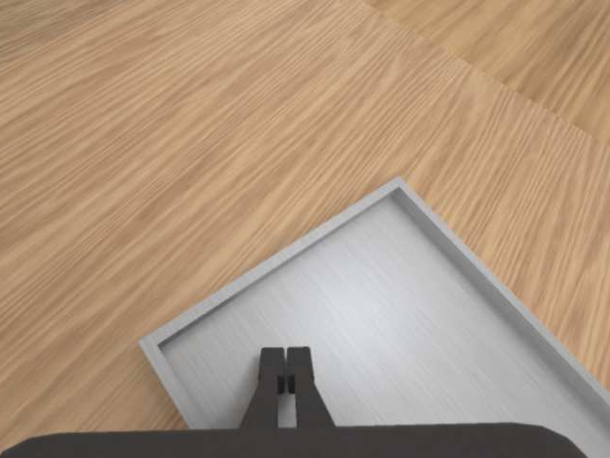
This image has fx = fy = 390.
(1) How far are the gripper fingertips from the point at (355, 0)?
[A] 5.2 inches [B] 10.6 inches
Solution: [B]
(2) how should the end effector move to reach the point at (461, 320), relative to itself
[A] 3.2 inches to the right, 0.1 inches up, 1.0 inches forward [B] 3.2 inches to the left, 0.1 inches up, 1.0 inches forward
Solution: [A]
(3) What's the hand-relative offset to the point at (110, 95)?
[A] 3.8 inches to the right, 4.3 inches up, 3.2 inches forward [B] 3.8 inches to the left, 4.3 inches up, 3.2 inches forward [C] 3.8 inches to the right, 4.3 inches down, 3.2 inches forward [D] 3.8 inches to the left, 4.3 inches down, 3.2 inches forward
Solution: [B]
